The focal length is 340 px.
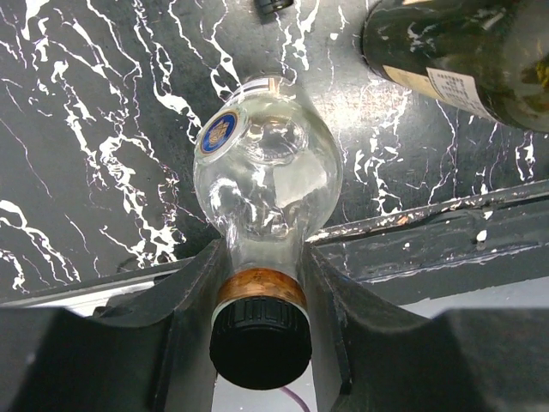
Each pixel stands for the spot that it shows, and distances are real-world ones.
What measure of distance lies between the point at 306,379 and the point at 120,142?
43.2 cm

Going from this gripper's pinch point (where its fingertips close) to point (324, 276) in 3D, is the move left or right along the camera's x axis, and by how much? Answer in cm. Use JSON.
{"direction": "right", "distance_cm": 1.9}

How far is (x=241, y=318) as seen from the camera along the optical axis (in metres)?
0.097

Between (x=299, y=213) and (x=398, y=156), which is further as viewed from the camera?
(x=398, y=156)

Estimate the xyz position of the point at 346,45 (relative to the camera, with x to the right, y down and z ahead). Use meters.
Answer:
(0.070, -0.146, 0.300)

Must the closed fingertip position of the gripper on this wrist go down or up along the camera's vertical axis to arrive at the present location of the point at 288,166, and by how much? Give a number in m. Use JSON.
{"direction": "up", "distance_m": 0.037}

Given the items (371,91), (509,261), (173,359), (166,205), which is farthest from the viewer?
(509,261)

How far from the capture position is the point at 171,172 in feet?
1.152

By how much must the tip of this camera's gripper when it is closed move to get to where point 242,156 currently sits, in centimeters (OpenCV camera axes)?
(-1.0, -4.1, -0.1)

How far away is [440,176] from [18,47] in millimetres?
426

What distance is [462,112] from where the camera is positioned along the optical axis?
332 millimetres

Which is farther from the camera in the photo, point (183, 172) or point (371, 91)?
point (183, 172)

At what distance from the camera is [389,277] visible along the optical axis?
428 mm

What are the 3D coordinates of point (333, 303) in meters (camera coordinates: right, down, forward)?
(0.016, 0.023, 0.083)

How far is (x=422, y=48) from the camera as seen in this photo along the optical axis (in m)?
0.189

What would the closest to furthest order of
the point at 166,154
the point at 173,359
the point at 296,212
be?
the point at 173,359 → the point at 296,212 → the point at 166,154

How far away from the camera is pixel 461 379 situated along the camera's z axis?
34 millimetres

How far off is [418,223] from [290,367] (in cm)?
34.2

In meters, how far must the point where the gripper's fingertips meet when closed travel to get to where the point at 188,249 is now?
0.266

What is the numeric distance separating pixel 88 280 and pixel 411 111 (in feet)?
1.367

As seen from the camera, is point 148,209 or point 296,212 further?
point 148,209

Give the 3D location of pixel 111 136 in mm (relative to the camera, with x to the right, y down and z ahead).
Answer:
(-155, -72, 330)

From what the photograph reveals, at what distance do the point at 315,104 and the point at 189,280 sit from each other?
26.7 cm

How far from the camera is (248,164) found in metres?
0.147

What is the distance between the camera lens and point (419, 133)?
0.341 meters

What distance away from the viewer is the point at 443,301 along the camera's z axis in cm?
45.1
